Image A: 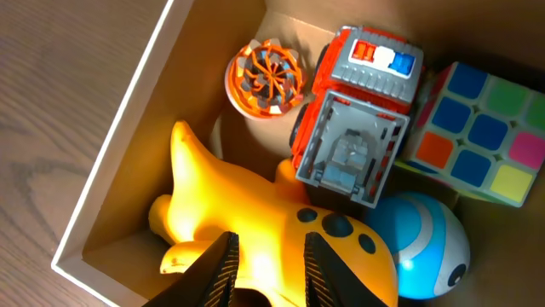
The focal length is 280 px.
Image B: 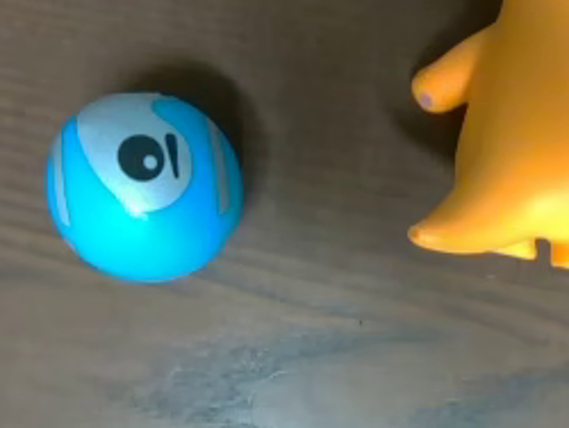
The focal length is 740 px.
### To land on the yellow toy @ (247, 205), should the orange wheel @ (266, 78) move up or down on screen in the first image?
Down.

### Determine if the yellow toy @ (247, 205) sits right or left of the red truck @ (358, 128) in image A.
Left.

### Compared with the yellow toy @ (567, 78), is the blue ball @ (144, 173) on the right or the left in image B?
Left.

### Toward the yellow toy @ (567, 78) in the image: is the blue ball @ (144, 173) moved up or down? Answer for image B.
Up.

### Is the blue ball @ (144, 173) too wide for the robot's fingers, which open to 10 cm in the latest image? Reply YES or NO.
NO.

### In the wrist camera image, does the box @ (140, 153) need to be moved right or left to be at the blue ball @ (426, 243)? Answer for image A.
Right.

